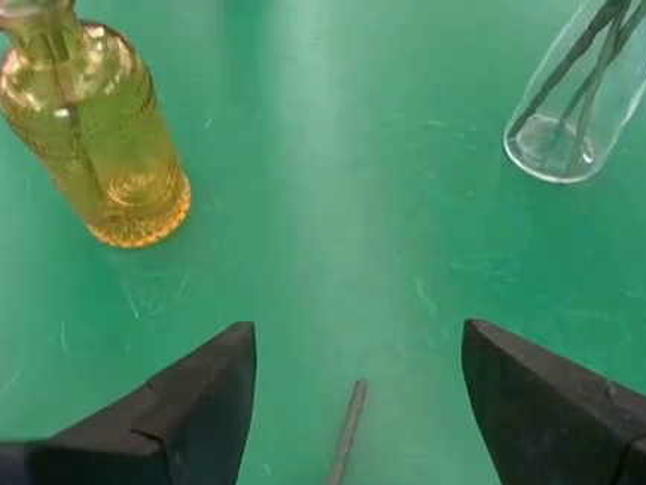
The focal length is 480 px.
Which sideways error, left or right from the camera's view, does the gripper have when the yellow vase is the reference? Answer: Right.
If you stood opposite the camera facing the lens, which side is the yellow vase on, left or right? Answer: Right.
